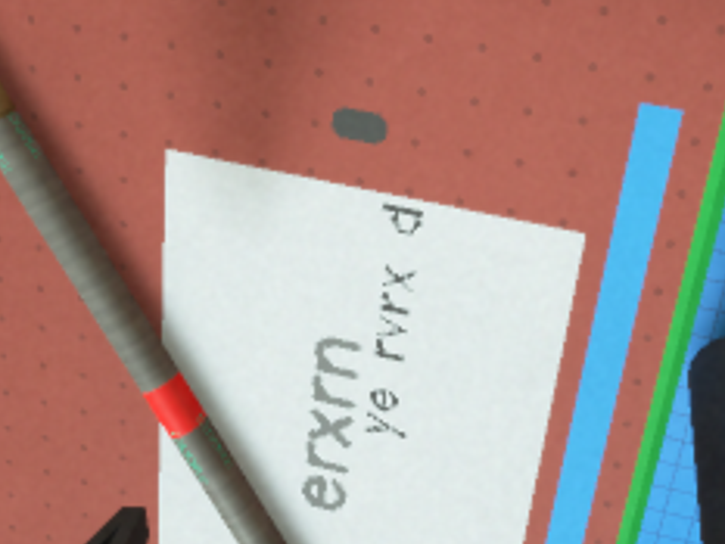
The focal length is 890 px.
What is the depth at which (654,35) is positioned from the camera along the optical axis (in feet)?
0.390

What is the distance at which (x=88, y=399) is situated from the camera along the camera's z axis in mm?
177

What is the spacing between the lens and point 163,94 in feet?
0.478

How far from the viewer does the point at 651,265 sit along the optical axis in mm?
133

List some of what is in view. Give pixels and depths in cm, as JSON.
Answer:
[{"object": "pen", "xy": [132, 334], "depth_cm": 15.9}]

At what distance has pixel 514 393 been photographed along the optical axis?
14.9 cm
